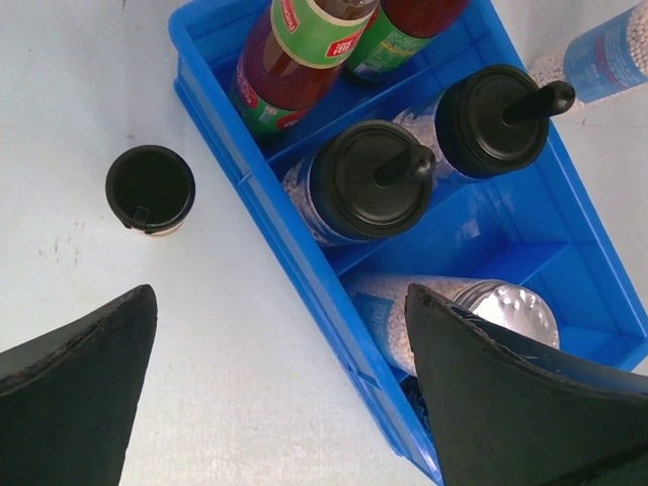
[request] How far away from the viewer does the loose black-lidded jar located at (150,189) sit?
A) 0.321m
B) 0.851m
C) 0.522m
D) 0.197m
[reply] D) 0.197m
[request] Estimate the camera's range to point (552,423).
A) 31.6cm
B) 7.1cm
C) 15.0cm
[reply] B) 7.1cm
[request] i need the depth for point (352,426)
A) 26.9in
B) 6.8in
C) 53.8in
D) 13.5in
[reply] D) 13.5in
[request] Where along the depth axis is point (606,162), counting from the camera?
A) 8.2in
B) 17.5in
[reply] B) 17.5in
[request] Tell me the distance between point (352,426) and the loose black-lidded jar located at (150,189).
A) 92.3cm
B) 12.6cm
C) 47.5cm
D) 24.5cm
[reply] D) 24.5cm
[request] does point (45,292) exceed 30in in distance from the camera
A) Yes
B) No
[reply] B) No
